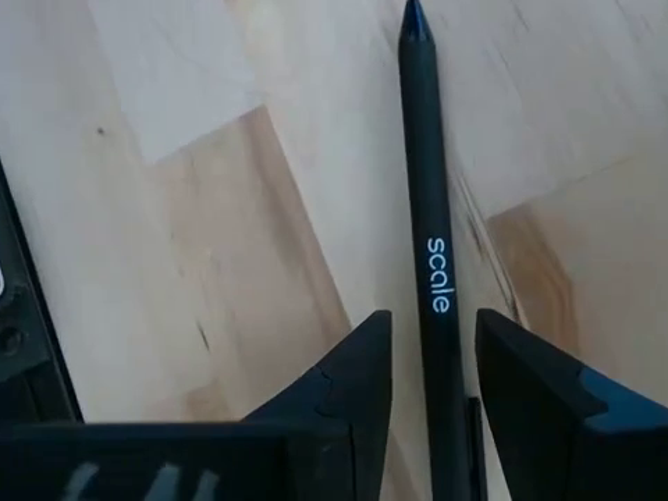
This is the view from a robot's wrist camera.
what's the in-plane offset to the slim black pen from the tool tip's line
Answer:
4 mm right and 20 mm down.
What is the depth value of the slim black pen?
Answer:
The depth is 111 mm.
